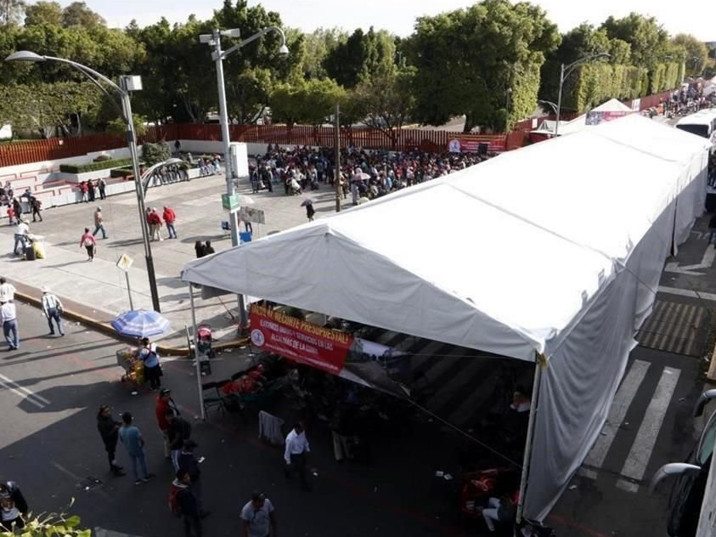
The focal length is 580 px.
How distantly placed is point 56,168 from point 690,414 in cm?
3959

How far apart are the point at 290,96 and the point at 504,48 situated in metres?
15.6

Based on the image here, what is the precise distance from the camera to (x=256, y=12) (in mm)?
44253

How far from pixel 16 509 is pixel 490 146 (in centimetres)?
3515

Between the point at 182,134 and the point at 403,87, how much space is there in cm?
1900

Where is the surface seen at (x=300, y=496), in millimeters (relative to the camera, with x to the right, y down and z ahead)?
(-878, 3460, 8834)

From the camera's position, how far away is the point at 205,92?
153 feet

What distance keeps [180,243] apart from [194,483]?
49.9ft

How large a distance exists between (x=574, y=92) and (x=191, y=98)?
34770mm

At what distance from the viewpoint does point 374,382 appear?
929 centimetres

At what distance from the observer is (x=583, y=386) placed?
8875mm

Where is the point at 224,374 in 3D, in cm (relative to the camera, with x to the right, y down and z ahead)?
(-292, 231, 1270)

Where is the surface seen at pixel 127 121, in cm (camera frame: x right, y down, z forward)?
(-520, -333, 1310)

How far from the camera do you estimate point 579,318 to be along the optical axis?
826cm

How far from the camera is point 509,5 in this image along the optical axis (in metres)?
40.0

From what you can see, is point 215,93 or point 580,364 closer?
point 580,364

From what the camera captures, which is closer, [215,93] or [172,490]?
[172,490]

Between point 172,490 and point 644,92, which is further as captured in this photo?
point 644,92

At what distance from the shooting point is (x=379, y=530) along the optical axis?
8.11 meters

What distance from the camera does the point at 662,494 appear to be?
8769 mm

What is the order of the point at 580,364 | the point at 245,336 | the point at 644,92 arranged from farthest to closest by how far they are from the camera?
the point at 644,92 > the point at 245,336 > the point at 580,364

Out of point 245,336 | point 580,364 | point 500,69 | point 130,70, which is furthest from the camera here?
point 130,70

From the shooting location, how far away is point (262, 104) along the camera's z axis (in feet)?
155
